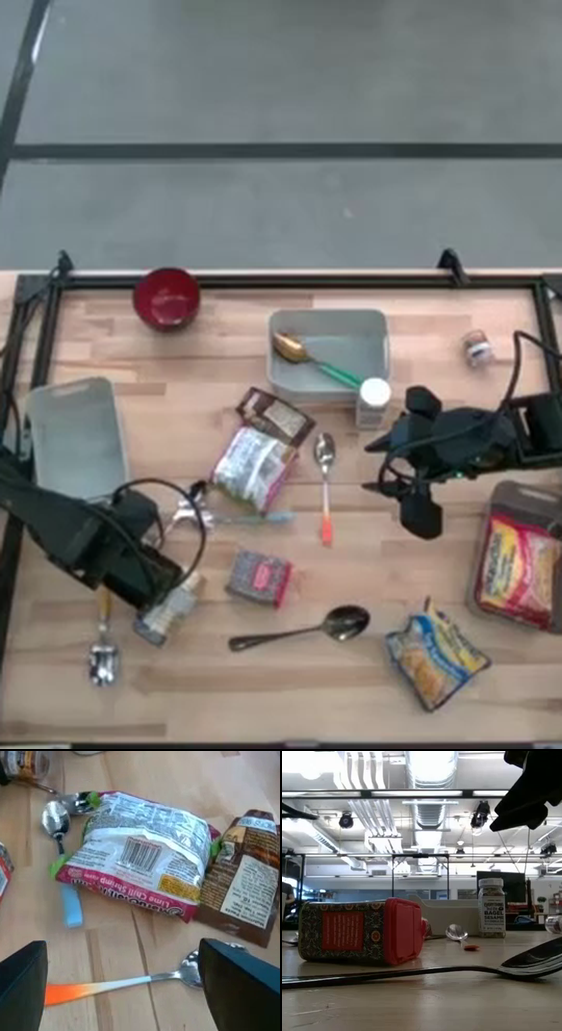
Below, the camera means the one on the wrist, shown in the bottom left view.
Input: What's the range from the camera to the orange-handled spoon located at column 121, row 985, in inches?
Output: 10.6
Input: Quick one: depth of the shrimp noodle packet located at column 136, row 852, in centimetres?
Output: 28.4
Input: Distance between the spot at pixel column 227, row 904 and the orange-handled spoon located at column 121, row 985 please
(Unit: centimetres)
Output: 12.1
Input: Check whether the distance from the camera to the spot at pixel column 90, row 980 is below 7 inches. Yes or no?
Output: No
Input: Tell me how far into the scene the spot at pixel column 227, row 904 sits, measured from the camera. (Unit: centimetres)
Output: 31.5
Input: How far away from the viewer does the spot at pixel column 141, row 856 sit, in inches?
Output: 11.2
